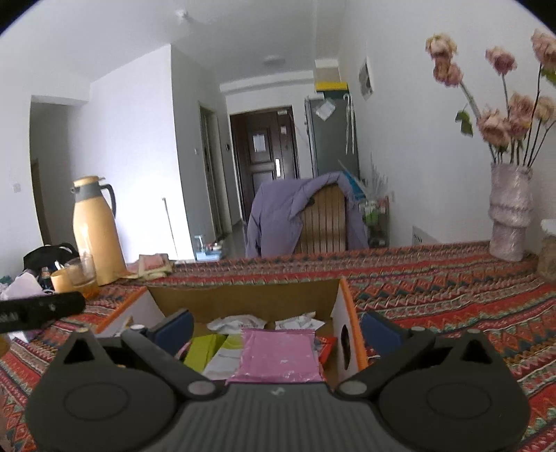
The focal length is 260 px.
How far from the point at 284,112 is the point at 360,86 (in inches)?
97.70

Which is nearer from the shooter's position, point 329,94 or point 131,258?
point 329,94

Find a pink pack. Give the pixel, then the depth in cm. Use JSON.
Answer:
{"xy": [278, 353], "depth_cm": 20.9}

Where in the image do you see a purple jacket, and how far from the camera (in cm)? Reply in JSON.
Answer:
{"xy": [295, 216], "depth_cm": 117.5}

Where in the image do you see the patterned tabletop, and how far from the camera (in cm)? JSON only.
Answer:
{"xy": [452, 278], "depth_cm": 42.8}

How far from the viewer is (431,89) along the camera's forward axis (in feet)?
2.855

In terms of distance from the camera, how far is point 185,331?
116mm

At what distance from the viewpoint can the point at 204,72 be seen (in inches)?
123.30

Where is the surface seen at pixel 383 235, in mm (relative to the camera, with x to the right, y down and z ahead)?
(867, -127, 2019)

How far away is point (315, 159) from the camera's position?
2.893 metres

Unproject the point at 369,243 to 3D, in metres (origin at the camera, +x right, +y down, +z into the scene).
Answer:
(0.732, -0.063, 2.017)

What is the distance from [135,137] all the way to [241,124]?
93.66 inches

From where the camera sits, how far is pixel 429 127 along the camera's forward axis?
1000 mm

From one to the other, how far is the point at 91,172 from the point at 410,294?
142.38 inches

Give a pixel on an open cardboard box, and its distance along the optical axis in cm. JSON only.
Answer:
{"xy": [243, 299], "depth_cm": 38.3}

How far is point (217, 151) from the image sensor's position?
151.41 inches

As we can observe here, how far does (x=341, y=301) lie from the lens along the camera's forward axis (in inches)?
12.93

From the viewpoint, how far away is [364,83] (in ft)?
6.135

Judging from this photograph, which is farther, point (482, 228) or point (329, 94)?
point (329, 94)

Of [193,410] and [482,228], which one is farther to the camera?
[482,228]

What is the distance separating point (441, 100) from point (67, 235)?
4.404m
